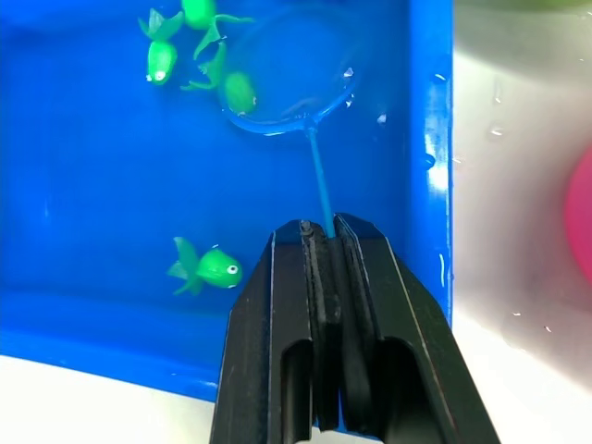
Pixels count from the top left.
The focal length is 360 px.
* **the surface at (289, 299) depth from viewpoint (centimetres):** 6
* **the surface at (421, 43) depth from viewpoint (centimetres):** 9
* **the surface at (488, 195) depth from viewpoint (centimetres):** 17
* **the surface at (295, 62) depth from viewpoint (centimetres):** 15
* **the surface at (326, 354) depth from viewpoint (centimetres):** 6
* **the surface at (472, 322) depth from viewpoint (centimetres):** 16
